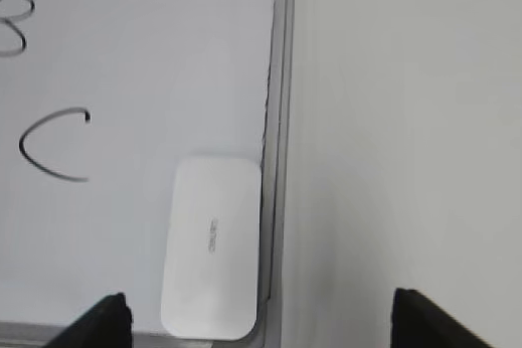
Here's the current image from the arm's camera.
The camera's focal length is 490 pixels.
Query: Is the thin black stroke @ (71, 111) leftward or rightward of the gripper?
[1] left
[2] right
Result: 1
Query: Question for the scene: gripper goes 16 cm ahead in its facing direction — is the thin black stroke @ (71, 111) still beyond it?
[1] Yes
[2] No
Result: 1
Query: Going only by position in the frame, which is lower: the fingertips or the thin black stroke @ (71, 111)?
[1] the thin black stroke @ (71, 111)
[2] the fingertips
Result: 2
